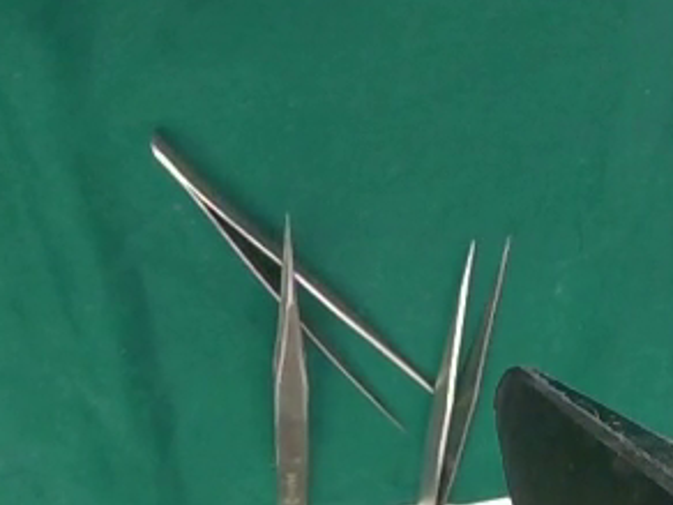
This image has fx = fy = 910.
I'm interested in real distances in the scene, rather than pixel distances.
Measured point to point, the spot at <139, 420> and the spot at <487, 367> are 11.2 cm apart.
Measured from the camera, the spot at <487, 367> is 29.0 cm away.
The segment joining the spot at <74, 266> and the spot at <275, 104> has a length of 7.5 cm.
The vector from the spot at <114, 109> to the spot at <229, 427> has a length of 11.6 cm.
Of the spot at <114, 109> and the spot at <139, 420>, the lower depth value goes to the spot at <114, 109>.
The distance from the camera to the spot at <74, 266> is 25.4 cm.
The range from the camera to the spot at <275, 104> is 23.4 cm.
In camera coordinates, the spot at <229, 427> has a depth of 29.3 cm.
